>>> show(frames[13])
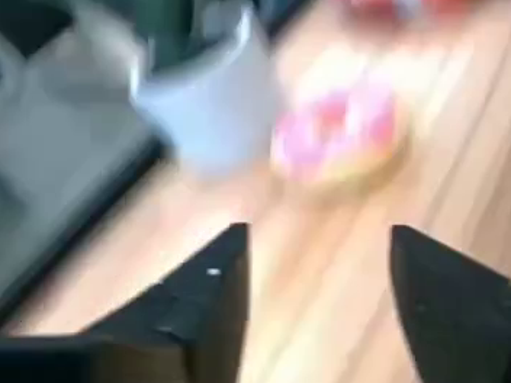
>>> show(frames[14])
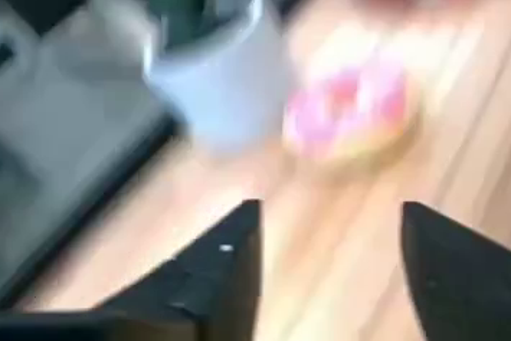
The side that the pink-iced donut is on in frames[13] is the right.
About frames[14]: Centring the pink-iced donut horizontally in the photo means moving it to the left.
